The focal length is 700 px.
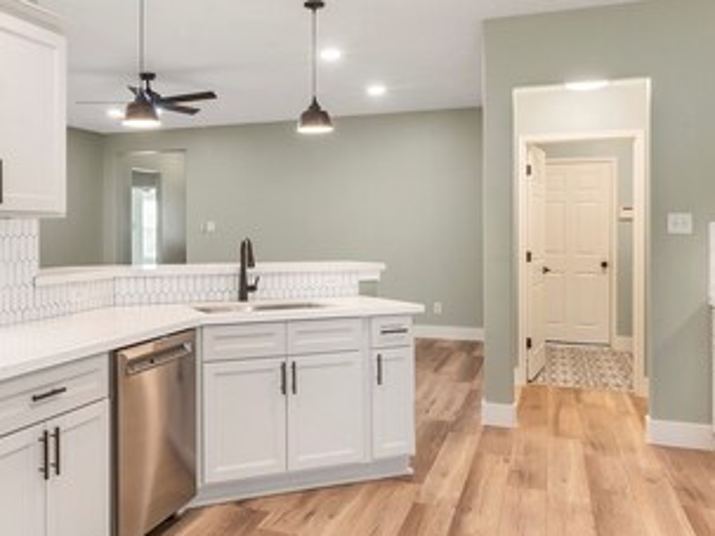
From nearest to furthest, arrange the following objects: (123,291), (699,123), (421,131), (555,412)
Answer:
(123,291) → (699,123) → (555,412) → (421,131)

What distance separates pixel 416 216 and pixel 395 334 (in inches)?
187

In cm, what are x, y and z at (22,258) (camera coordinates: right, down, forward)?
(-152, -4, 295)

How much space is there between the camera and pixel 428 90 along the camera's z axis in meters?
7.36

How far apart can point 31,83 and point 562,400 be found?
479 centimetres

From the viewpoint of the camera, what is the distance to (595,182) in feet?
26.3

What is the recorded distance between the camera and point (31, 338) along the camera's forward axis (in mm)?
2539

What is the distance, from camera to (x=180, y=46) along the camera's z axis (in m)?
5.30

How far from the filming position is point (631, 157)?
7.96 metres

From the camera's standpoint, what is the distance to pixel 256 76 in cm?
648

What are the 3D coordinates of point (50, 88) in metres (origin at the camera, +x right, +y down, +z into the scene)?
(-1.27, -0.74, 2.67)

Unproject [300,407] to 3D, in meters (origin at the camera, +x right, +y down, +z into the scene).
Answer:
(-0.31, 0.70, 3.63)

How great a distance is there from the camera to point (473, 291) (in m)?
8.44

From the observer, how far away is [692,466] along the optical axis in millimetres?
4469

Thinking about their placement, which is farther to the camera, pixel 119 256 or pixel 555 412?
pixel 119 256

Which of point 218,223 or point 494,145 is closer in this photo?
point 494,145

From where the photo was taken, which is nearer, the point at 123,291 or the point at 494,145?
the point at 123,291

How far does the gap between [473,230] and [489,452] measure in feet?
13.6

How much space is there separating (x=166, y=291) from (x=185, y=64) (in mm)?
2848

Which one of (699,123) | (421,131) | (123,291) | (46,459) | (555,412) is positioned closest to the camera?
(46,459)

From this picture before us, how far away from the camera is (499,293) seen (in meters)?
5.02

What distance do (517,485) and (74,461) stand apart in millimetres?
2447

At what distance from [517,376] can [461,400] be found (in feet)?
2.53
